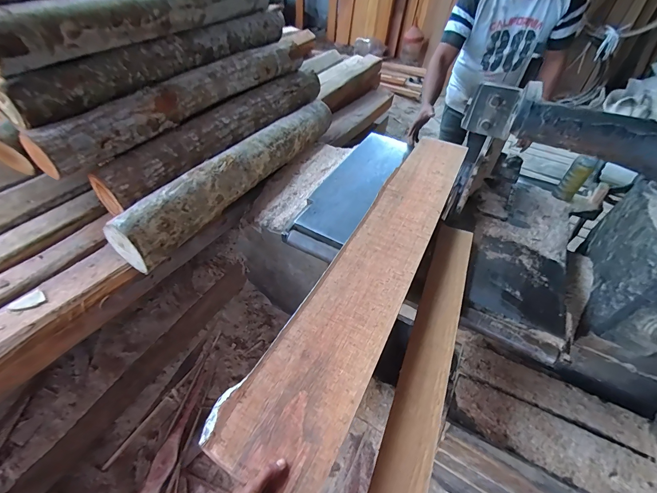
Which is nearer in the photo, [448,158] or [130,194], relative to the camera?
[130,194]

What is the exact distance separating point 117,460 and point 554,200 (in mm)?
1782

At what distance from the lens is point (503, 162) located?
959 millimetres

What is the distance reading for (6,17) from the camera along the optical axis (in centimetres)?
65.2

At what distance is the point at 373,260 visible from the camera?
2.381 feet

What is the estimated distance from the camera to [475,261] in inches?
33.28

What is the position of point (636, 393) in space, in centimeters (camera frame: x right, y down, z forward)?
(83.8, 40.0, 83.0)

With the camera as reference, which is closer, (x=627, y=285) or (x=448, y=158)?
(x=627, y=285)

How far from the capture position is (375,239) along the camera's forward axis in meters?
0.774

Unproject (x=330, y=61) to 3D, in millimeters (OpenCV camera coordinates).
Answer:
(12, -1269, 2095)

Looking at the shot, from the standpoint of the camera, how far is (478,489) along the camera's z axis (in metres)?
1.014

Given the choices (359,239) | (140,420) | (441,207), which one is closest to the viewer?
(359,239)

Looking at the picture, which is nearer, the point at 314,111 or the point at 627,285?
the point at 627,285

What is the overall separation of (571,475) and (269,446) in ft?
2.344

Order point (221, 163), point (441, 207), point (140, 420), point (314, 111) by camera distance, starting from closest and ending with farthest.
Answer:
point (441, 207) < point (221, 163) < point (140, 420) < point (314, 111)

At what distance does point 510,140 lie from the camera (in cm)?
166.9

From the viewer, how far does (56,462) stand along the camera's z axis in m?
0.895

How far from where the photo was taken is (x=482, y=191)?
0.990m

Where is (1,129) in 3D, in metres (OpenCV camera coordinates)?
(-0.874, -0.312, 0.804)

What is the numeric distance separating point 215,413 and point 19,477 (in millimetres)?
820

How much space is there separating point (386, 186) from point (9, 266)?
1.137 m

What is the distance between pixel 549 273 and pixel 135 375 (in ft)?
4.431

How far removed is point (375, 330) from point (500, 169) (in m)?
0.691
